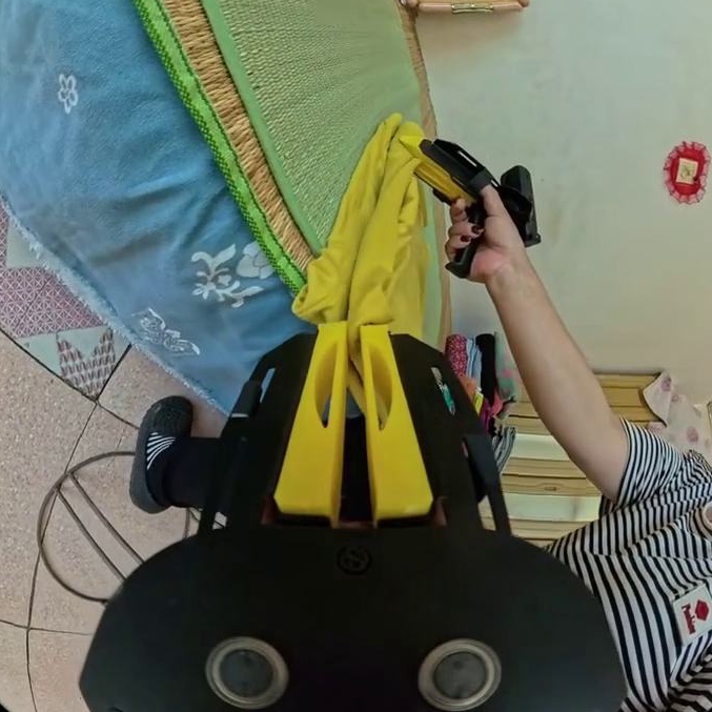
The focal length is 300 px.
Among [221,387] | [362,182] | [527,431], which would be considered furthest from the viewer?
[527,431]

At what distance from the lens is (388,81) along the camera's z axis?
395 millimetres

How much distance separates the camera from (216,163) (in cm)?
13.4

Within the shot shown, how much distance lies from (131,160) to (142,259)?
0.086 m

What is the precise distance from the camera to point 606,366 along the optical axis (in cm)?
165.9

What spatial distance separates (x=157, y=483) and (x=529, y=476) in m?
1.909

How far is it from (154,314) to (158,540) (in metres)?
0.792

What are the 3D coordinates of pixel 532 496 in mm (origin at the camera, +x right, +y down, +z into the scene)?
(1081, 883, 1519)

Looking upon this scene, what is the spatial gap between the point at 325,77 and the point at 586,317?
1.776m

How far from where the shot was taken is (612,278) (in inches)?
43.34

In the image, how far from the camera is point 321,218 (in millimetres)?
235

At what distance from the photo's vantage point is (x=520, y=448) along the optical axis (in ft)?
5.535

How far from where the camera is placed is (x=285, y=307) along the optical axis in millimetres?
234

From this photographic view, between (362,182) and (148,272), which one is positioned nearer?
(148,272)

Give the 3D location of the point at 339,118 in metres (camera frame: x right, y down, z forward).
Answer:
(-0.018, -0.254, 0.254)

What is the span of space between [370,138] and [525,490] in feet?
6.418

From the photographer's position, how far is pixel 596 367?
169.7 centimetres

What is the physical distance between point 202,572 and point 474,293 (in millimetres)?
1670

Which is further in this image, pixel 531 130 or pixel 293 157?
pixel 531 130

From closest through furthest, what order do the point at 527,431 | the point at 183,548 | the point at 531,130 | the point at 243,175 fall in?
the point at 183,548
the point at 243,175
the point at 531,130
the point at 527,431

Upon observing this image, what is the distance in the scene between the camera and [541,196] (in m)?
0.941

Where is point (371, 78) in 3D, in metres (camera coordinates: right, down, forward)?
(0.025, -0.424, 0.328)
